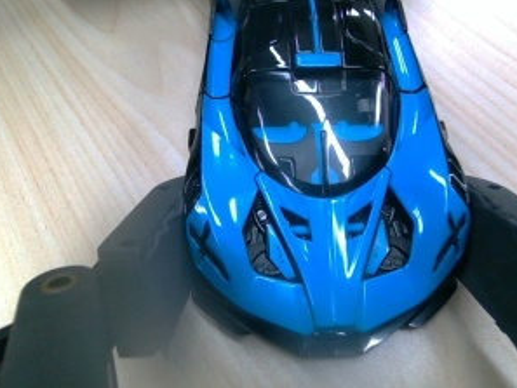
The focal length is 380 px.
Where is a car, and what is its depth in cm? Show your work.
Location: (324, 187)
Edges: (188, 163), (456, 163)
Span in pixels = 456 - 188 = 268 px
Actual span ≈ 5.8 cm
Distance from the camera = focal length × actual span / span in pixels = 380 × 5.8 / 268 = 8.2 cm
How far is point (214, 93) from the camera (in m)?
0.09
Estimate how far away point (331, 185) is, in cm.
7.8
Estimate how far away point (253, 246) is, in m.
0.07
